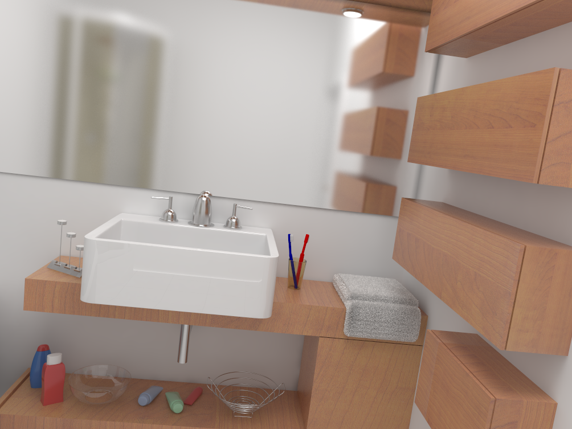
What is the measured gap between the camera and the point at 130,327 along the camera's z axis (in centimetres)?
227

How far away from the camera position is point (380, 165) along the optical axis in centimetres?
223

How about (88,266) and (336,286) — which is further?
(336,286)

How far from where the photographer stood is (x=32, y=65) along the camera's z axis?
6.75ft

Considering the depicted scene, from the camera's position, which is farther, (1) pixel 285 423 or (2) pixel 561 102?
(1) pixel 285 423

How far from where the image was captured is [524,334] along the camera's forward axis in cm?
114

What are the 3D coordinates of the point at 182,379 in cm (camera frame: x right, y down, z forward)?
(-48, 76, 232)

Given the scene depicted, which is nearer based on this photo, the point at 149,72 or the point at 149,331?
the point at 149,72

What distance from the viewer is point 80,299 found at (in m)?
1.70

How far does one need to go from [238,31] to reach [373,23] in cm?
57

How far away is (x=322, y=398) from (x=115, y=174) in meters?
1.26

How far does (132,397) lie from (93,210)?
32.0 inches

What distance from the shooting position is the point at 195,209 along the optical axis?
210cm

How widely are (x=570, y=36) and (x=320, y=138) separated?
1.08 m

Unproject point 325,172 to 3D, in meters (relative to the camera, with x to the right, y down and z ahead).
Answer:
(0.17, -0.18, 2.22)

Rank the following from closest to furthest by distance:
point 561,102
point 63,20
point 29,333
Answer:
point 561,102
point 63,20
point 29,333

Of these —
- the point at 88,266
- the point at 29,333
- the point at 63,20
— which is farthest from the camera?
the point at 29,333

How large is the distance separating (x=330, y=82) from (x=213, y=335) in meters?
1.24

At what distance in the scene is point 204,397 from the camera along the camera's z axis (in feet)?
7.26

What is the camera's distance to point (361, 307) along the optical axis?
6.34ft

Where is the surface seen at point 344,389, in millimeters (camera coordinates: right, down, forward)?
(234, 694, 2007)

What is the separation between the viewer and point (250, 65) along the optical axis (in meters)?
2.13

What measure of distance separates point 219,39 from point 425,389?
60.9 inches
